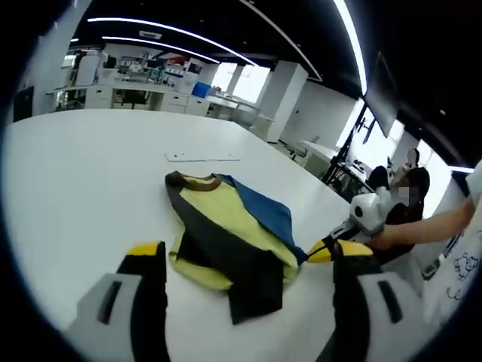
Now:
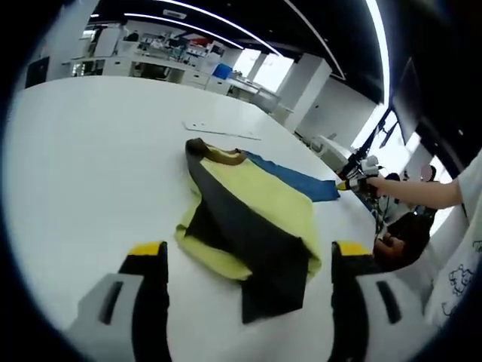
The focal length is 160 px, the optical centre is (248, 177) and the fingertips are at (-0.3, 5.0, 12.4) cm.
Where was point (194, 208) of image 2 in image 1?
[181, 235]
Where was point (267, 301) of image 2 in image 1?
[251, 304]
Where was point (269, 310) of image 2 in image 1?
[255, 312]
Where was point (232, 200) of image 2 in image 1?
[210, 225]
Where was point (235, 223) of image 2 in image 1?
[214, 244]
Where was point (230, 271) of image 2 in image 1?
[217, 283]
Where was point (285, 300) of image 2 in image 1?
[268, 302]
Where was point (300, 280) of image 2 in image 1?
[277, 284]
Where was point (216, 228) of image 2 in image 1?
[200, 250]
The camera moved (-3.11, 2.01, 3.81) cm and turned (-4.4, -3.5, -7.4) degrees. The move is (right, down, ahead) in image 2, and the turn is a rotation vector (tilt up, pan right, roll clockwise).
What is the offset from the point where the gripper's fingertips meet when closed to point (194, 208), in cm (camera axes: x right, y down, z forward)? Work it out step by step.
Same point in image 1: (181, 235)
Lens distortion: too large to triangulate
Estimated depth ≈ 21.2 cm
Right of the camera ≈ -7.5 cm
Down from the camera ≈ 4.4 cm
Offset = (right, down, depth) − fingertips = (-7.5, 4.4, 21.2) − (-0.3, 5.0, 12.4) = (-7.2, -0.6, 8.8) cm
If I closed now, would that point be between the fingertips? no
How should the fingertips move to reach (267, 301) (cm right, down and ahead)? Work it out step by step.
Same point in image 1: (251, 304)
Lens distortion: too large to triangulate
Estimated depth ≈ 14.3 cm
Right of the camera ≈ 2.3 cm
Down from the camera ≈ 14.5 cm
Offset = (right, down, depth) − fingertips = (2.3, 14.5, 14.3) − (-0.3, 5.0, 12.4) = (2.6, 9.5, 1.9) cm
If I closed now, would that point be between the fingertips? no
